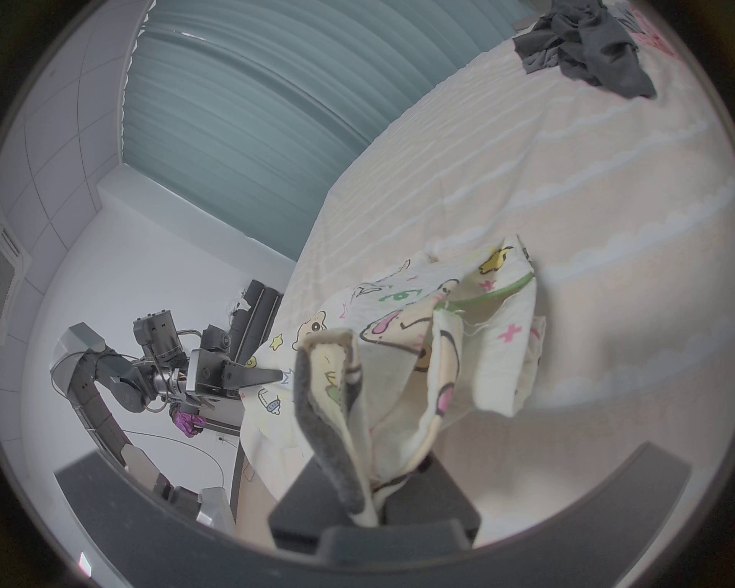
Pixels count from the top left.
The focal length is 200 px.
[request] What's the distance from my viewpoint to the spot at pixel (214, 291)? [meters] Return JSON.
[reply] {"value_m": 1.800}
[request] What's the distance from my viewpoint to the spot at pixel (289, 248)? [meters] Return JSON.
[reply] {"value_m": 2.243}
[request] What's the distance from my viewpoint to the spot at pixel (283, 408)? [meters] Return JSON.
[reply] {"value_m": 0.179}
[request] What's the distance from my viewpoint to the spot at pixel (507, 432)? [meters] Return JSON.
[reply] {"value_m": 0.087}
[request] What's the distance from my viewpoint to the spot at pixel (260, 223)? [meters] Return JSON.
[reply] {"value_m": 1.940}
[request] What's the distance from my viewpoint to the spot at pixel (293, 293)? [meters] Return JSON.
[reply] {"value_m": 0.647}
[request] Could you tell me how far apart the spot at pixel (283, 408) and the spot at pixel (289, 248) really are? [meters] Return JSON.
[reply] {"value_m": 2.328}
